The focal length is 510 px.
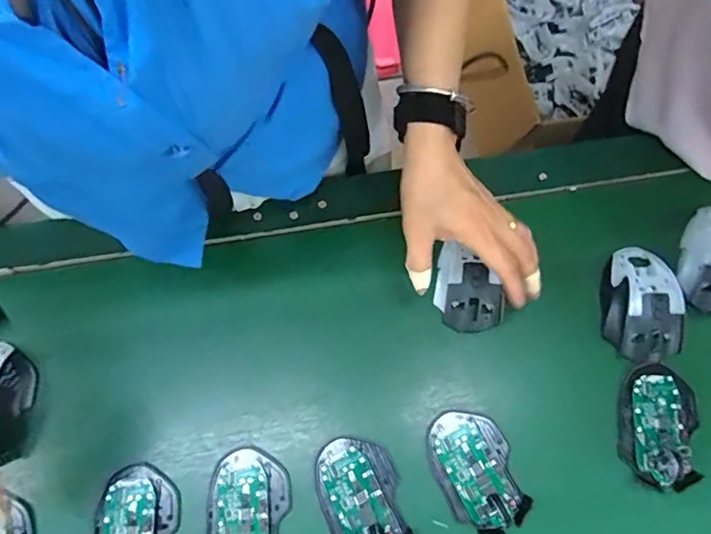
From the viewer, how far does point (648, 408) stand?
444mm

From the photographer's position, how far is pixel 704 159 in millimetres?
515

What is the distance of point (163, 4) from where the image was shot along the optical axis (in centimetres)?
22.1

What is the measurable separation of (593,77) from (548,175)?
27.51 inches

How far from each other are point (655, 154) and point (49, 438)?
66.8 centimetres

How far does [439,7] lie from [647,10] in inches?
12.55

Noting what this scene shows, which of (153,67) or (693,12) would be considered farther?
(693,12)

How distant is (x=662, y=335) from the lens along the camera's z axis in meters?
0.453

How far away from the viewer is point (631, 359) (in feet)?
1.516

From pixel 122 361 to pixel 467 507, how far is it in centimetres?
38.6

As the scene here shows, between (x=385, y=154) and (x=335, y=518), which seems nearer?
(x=335, y=518)

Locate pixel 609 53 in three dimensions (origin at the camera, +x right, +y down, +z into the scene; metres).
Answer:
(0.552, -0.455, 1.098)

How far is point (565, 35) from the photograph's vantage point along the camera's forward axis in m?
1.173

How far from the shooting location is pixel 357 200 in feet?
1.784

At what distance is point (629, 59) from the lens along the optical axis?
573mm

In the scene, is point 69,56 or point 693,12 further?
point 693,12

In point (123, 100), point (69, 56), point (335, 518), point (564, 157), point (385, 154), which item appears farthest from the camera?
point (385, 154)

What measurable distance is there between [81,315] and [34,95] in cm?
39.6

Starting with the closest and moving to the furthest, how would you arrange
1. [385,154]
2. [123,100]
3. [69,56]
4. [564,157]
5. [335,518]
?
[69,56], [123,100], [335,518], [564,157], [385,154]

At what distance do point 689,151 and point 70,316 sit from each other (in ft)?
2.211

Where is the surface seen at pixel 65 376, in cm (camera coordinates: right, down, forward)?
(-29.0, 11.3, 53.1)

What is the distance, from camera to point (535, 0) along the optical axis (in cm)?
121.8

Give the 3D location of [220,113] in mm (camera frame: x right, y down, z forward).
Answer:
(-70, -81, 290)
